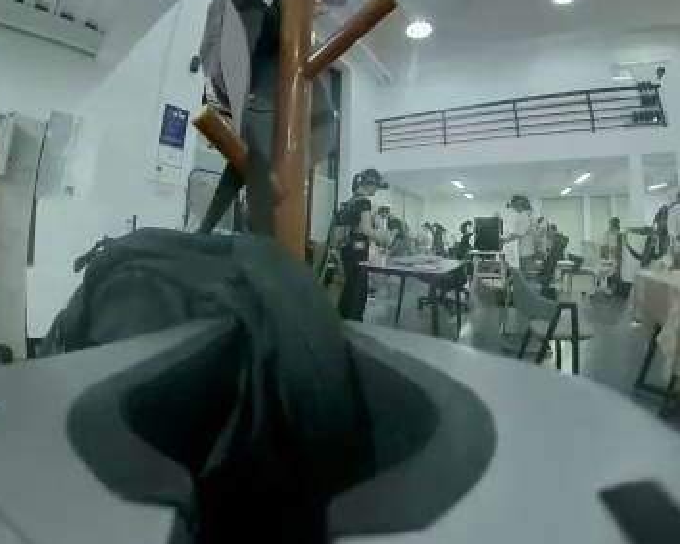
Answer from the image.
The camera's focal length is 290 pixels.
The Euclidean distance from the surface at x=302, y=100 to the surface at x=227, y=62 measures 0.07 m.
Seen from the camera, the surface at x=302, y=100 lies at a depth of 0.19 m.
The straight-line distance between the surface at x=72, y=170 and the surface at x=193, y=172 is 1.40 m.
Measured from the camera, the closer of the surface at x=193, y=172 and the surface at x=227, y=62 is the surface at x=227, y=62.
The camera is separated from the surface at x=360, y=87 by 5.09 m.
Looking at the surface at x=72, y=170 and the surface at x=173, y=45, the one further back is the surface at x=173, y=45.
